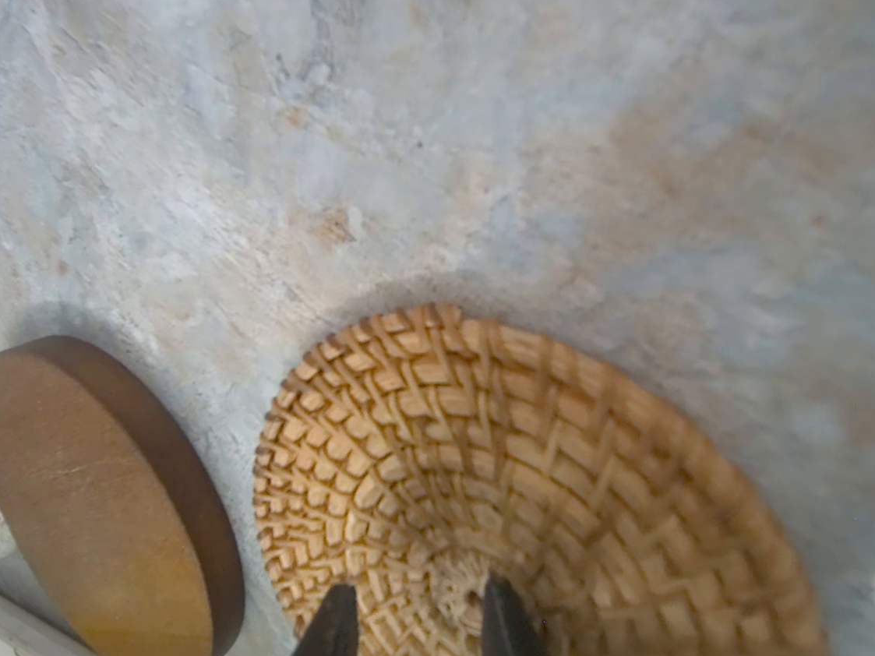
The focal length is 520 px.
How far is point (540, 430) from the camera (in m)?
0.08
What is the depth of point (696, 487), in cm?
7.2
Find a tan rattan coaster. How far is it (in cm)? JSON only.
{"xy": [462, 453], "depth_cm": 9.0}
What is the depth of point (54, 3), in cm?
11.1
